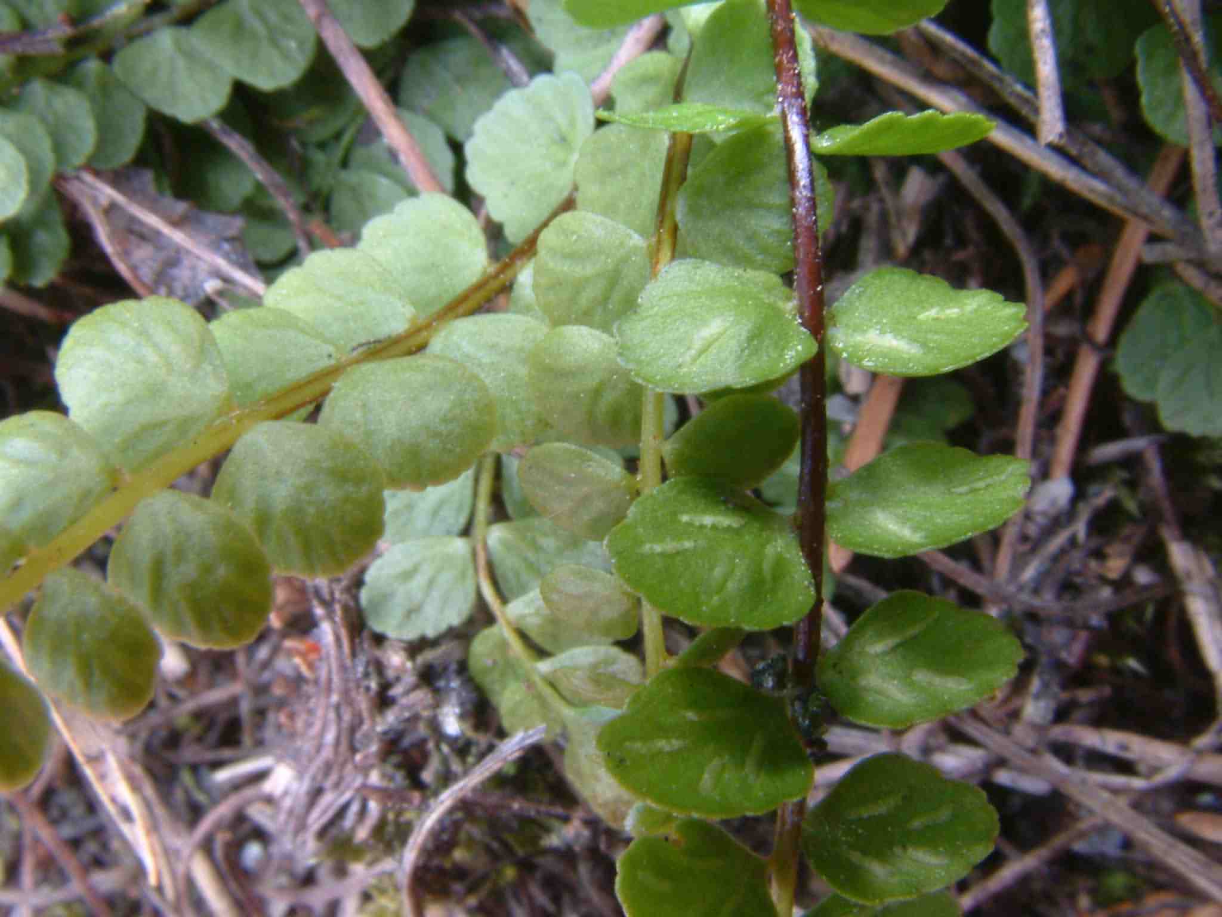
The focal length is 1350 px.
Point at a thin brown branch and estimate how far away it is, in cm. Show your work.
Pixel: (1033, 334)
Endpoints: (959, 154), (1007, 576)
Span in the image = sqrt((1007 - 959)**2 + (576 - 154)**2) = 425 px
Physical span ~ 2.2 cm
Depth = focal length * physical span / span in the image = 1350 * 2.2 / 425 = 7.0 cm
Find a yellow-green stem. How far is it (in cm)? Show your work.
Pixel: (496, 597)
Endpoints: (479, 460), (557, 714)
Span in the image = sqrt((557 - 479)**2 + (714 - 460)**2) = 266 px
Physical span ~ 1.2 cm
Depth = focal length * physical span / span in the image = 1350 * 1.2 / 266 = 6.1 cm
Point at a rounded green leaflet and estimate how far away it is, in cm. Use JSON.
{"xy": [706, 746], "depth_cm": 4.4}
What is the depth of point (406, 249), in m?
0.06
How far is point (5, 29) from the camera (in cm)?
6.5
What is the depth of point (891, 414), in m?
0.07
